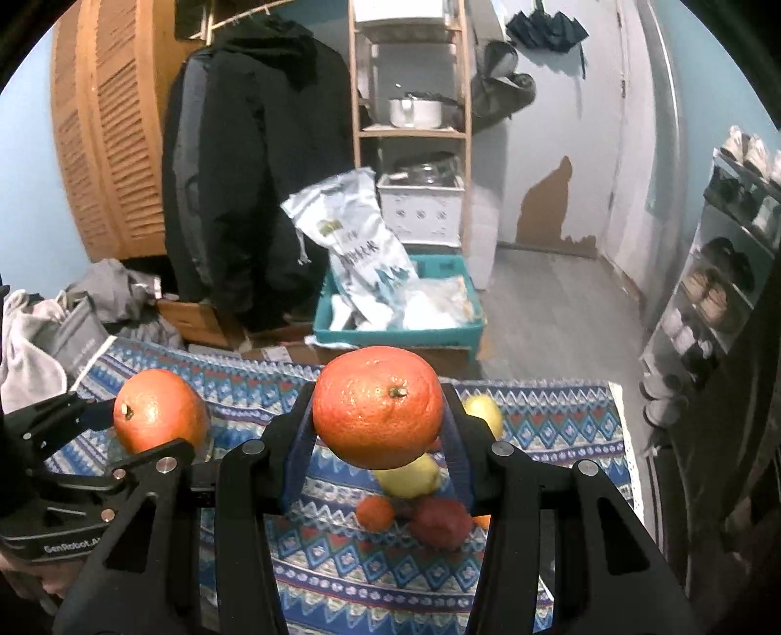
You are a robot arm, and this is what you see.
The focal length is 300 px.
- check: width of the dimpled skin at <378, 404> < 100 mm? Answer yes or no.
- Yes.
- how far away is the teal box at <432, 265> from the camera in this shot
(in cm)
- 78.3 cm.
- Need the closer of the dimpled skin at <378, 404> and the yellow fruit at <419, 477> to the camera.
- The dimpled skin.
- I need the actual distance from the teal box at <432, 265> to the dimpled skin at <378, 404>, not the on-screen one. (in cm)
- 72.9 cm.
